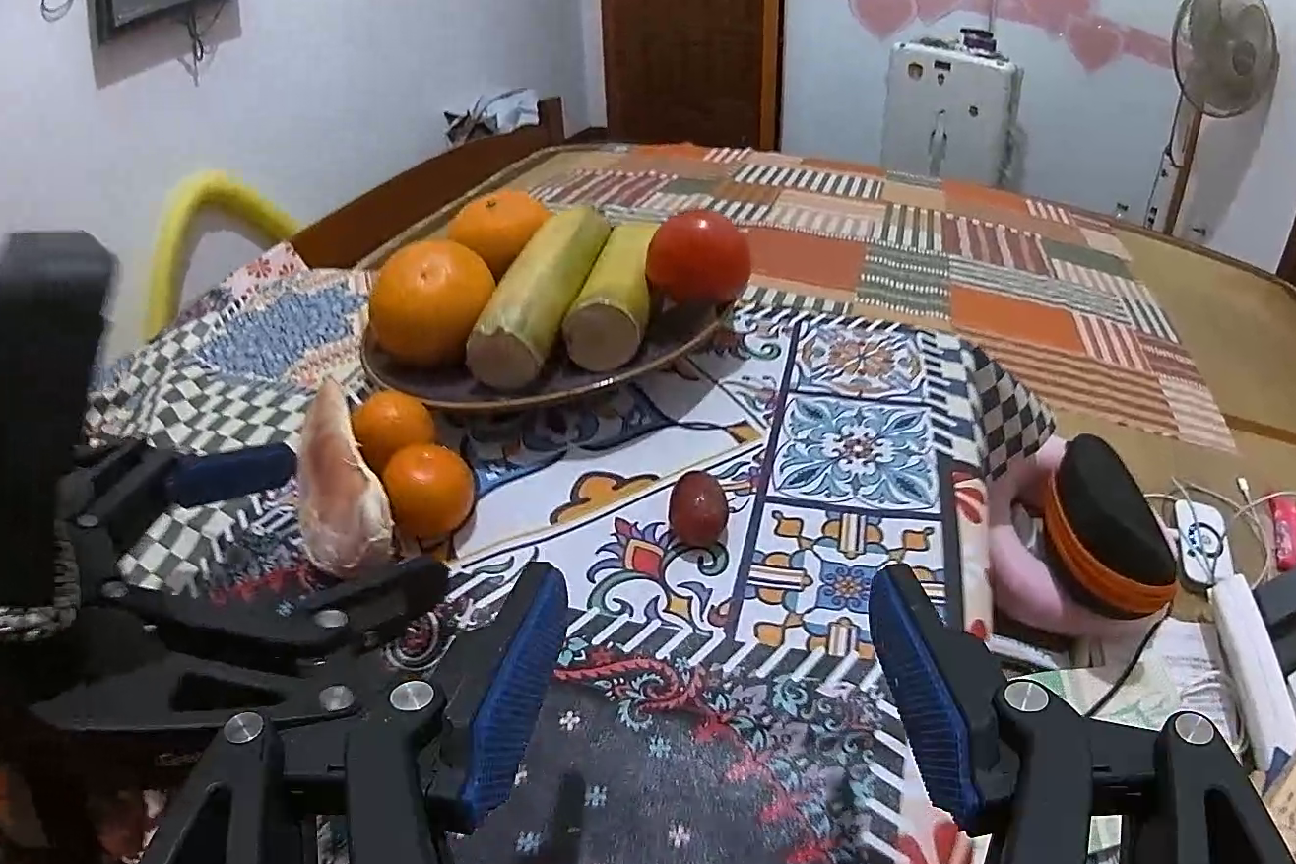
**Question:** To pass between the peeled pomelo segment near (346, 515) and the red tomato near (701, 257) without going around either, which side of the red tomato near (701, 257) should the fingers skim past, left or right?
**Answer:** Left

**Question:** Would it be a mistake to describe the small dark red-brown fruit near (695, 511) as being to the left of the peeled pomelo segment in this photo?
**Answer:** Yes

**Question:** Moving at the same steady speed straight from the camera, which could the gripper reach first, the red tomato near (701, 257) or the peeled pomelo segment?
**Answer:** The peeled pomelo segment

**Question:** Measuring distance in pixels from the image's bottom edge, which of the small dark red-brown fruit near (695, 511) or the red tomato near (701, 257) is farther?
**Answer:** The red tomato

**Question:** Would an on-camera flash light the peeled pomelo segment less strongly than the red tomato near (701, 257)?
**Answer:** No

